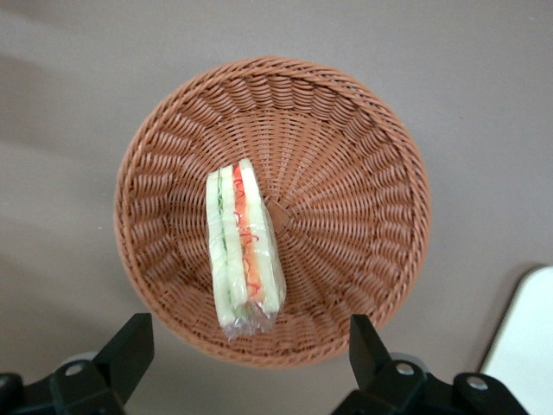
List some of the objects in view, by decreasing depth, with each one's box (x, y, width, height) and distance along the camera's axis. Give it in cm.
- white rectangular object: [481, 267, 72, 148]; 39.1 cm
- brown wicker basket: [115, 57, 314, 310]; 34.4 cm
- wrapped sandwich: [206, 159, 80, 179]; 25.5 cm

